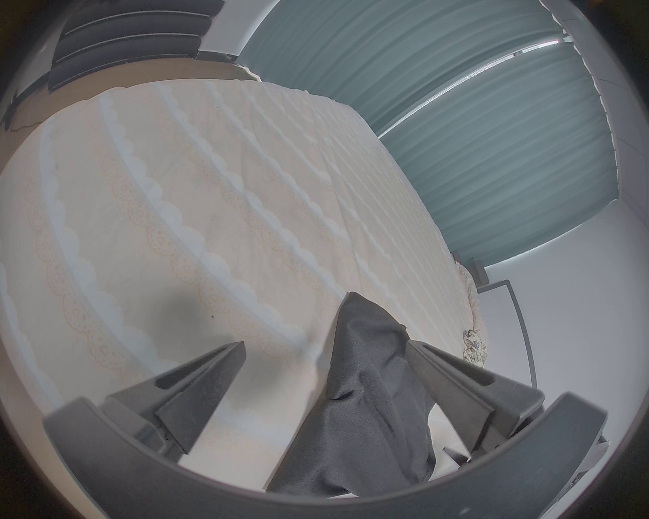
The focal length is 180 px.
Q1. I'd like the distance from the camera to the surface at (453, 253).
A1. 166 centimetres or so.

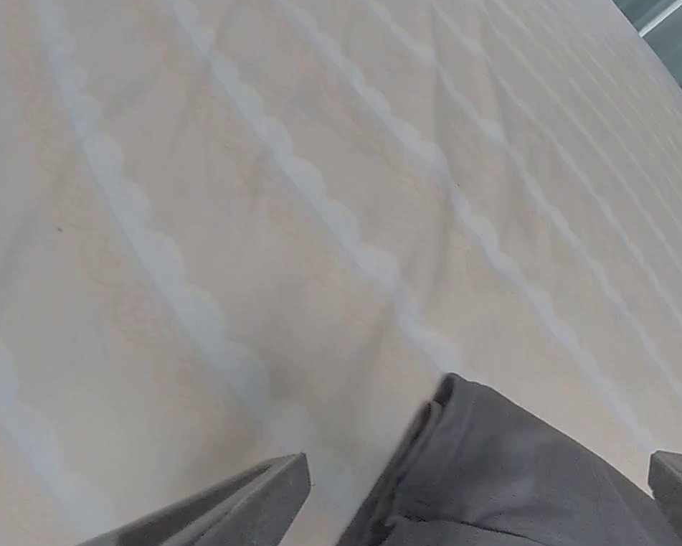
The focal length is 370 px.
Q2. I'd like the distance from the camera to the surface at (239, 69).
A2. 20 centimetres or so.

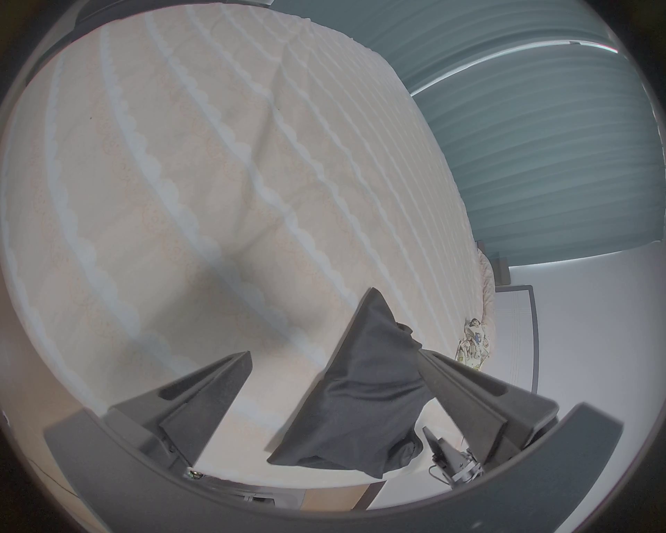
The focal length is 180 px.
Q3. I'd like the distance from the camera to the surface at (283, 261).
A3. 16 centimetres or so.

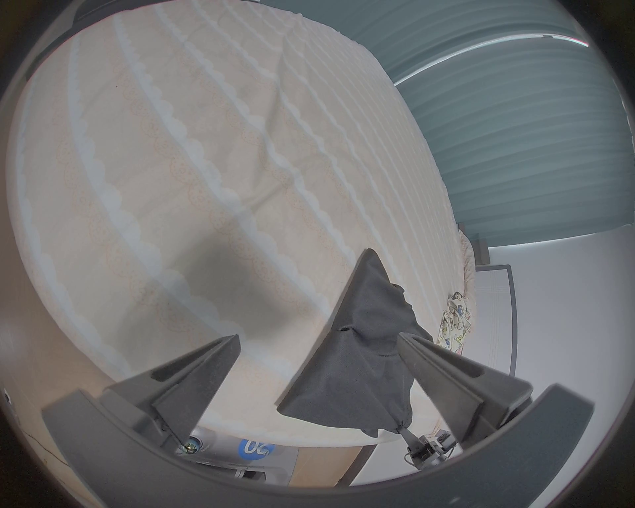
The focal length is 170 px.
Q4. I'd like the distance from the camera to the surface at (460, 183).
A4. 118 centimetres or so.

